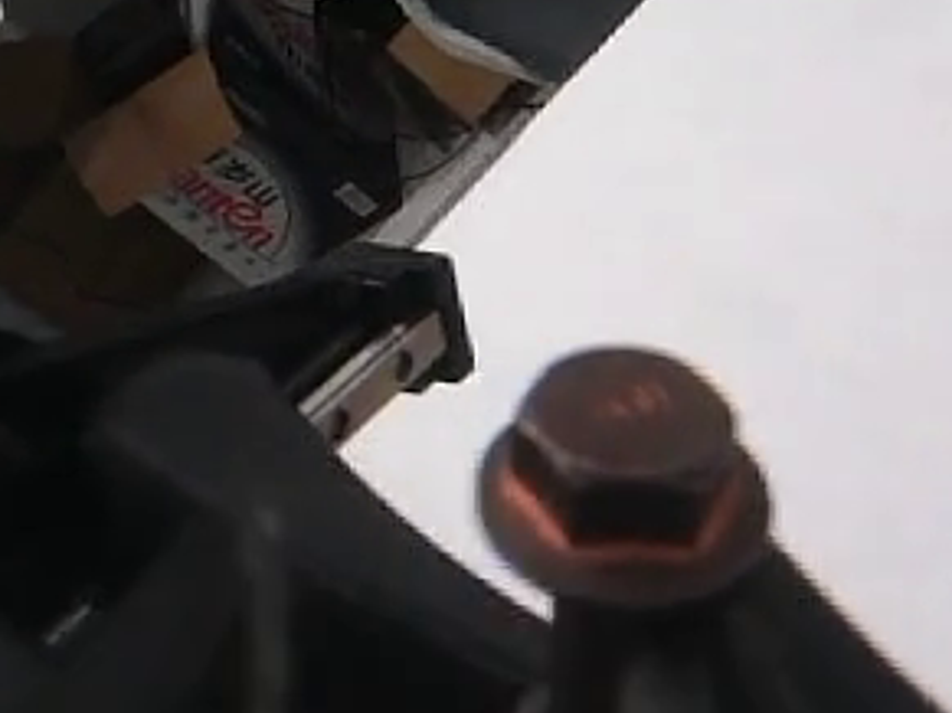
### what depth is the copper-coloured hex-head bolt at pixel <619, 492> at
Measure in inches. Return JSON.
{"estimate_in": 4}

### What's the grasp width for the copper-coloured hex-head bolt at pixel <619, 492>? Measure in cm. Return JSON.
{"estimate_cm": 2}

